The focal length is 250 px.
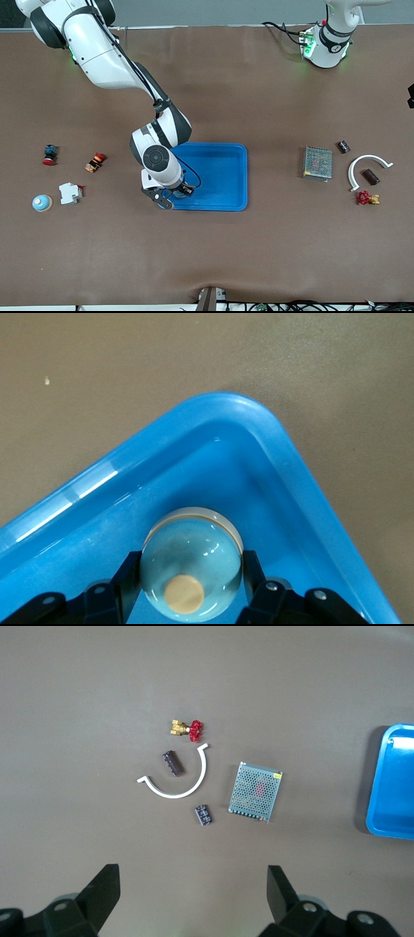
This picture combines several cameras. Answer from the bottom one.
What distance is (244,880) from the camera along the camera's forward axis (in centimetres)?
66.7

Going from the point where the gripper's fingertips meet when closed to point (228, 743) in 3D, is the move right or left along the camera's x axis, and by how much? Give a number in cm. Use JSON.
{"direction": "right", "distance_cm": 5.9}

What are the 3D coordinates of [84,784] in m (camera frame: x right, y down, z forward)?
(-0.331, -0.001, 0.663)

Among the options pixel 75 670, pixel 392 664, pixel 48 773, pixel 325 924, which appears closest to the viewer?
pixel 325 924

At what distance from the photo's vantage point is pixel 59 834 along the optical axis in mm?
688

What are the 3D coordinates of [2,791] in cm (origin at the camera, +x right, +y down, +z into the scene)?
(-56.5, 1.8, 68.2)

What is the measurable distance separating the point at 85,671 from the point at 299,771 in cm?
59.0

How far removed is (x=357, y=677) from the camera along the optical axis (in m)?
0.58

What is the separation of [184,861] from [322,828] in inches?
14.50

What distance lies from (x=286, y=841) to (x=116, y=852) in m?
0.46

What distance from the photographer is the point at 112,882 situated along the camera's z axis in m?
0.14

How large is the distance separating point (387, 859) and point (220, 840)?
0.43 m

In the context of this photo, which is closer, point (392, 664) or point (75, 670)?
point (392, 664)

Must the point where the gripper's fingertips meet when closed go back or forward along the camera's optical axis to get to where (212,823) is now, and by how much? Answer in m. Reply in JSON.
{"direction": "forward", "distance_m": 0.489}

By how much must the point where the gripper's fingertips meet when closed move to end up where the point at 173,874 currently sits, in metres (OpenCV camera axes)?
(-0.086, 0.183, 0.515)

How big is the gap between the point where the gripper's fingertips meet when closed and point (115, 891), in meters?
0.05

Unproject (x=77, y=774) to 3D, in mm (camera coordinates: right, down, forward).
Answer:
(-350, -25, 662)

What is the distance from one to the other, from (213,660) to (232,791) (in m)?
0.32

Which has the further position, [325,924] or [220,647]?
[220,647]

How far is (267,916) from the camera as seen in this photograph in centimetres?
67.6

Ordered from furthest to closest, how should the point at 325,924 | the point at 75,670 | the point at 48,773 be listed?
the point at 48,773
the point at 75,670
the point at 325,924

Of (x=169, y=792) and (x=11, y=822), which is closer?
(x=169, y=792)

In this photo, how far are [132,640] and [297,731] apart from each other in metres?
0.46

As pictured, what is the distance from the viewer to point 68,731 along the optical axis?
647 mm

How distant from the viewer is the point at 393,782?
0.60 meters

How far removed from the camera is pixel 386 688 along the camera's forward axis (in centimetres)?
57.8

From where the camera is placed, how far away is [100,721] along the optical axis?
2.092 ft
